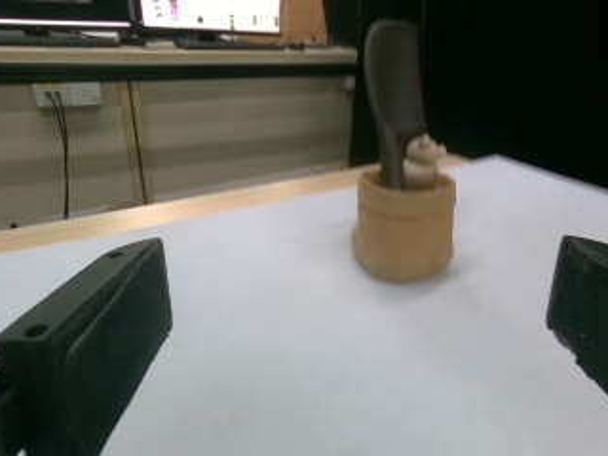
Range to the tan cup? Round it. 31 cm
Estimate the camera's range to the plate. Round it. I can't answer that: there isn't a plate in the photo.
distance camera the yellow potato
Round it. I can't see the yellow potato here.
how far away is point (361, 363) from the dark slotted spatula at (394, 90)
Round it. 22 cm
